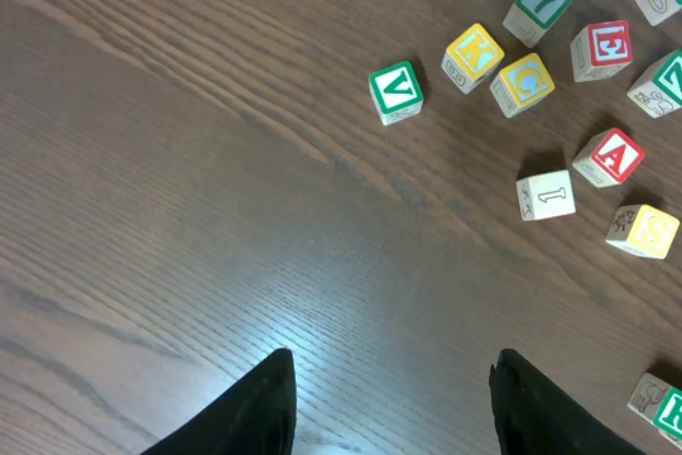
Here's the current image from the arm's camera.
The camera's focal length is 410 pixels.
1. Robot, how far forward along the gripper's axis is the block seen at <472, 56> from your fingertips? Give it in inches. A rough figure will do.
9in
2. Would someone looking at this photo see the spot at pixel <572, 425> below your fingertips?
yes
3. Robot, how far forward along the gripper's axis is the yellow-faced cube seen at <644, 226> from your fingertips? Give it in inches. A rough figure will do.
7in
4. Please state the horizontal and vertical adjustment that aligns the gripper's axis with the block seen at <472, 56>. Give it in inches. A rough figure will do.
2in to the right, then 2in up
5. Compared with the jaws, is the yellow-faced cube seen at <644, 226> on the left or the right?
right
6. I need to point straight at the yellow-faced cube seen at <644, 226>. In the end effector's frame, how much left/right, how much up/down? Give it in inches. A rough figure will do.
7in to the right, then 2in down
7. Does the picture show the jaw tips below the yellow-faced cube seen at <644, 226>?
yes
